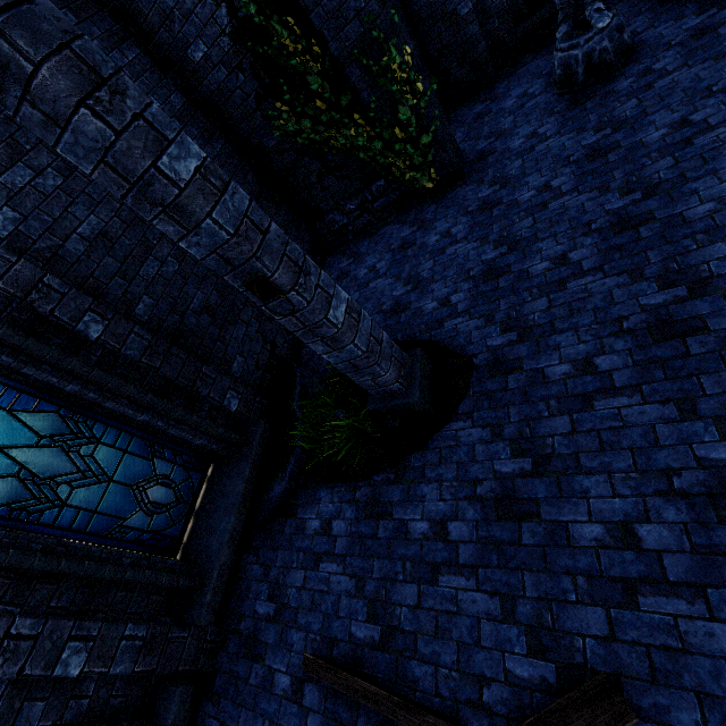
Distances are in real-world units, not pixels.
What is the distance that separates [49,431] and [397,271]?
5.18 m

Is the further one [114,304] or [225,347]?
[225,347]

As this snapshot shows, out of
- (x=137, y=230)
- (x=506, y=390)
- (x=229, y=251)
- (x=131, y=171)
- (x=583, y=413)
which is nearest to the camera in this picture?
(x=131, y=171)

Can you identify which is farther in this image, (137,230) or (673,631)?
(137,230)

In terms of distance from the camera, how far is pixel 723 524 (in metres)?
2.43

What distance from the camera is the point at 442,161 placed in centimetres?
627

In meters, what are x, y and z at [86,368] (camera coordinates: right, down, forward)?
(-2.90, 0.05, 3.81)

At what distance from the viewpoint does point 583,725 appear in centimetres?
233

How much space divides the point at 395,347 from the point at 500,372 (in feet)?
3.96

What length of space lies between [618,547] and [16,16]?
15.7 ft

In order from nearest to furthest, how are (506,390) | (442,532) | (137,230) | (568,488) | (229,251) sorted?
1. (229,251)
2. (568,488)
3. (442,532)
4. (506,390)
5. (137,230)

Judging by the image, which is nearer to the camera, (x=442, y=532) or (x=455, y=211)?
(x=442, y=532)

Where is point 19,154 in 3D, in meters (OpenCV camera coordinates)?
(-3.80, -2.30, 4.02)

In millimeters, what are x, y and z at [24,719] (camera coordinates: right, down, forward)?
(-2884, 3039, 3092)

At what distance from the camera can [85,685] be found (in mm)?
3443

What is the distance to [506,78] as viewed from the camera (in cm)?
746

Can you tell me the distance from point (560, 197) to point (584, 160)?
26.3 inches

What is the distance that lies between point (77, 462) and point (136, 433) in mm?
671

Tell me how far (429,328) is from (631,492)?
9.66 ft

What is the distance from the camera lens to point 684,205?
3.74m

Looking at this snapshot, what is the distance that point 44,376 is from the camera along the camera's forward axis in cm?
371

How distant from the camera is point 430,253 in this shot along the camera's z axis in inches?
235

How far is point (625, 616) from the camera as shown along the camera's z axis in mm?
2482
